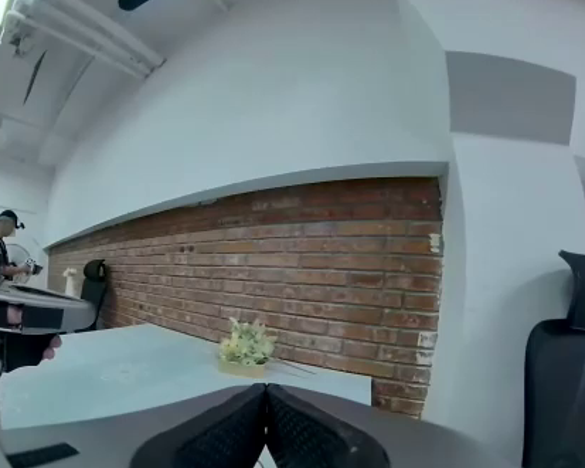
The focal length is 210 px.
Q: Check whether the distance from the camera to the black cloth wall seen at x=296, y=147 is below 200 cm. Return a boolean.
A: no black cloth wall in this image
Q: What depth would a depth sensor at the camera report for the brick wall seen at x=289, y=270?
A: around 79.2 cm
Q: From this vantage point, how far off is the spot at x=267, y=172?
A: around 75.8 cm
